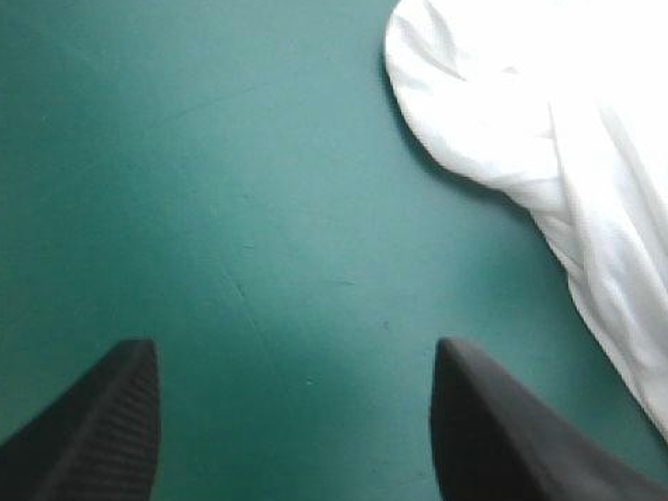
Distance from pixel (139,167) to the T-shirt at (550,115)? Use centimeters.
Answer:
18.6 centimeters or so.
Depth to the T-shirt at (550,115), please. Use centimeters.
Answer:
Roughly 31.3 centimeters from the viewpoint.
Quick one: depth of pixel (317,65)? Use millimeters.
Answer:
It's 317 millimeters away.
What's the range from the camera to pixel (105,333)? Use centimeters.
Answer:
Roughly 29.8 centimeters from the viewpoint.
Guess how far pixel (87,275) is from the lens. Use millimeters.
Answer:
Somewhere near 301 millimeters.
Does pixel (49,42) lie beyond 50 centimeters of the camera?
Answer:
no
